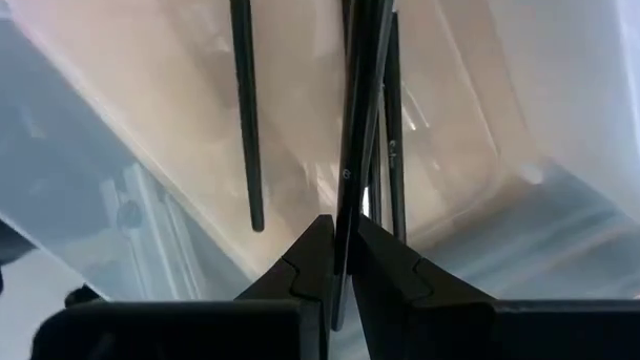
<question>Find the distance between the surface at (75,42) and the camera. Answer in cm. Digits only.</question>
<answer>11.1</answer>
<question>Find the distance between the surface at (122,19) and the camera. Answer in cm. Digits only.</question>
<answer>10.9</answer>
<question>Find the distance between the surface at (339,37) and the camera. Answer in cm. Digits only.</question>
<answer>11.9</answer>
<question>Find the distance between the surface at (531,110) and the camera. Answer in cm. Digits only.</question>
<answer>14.0</answer>
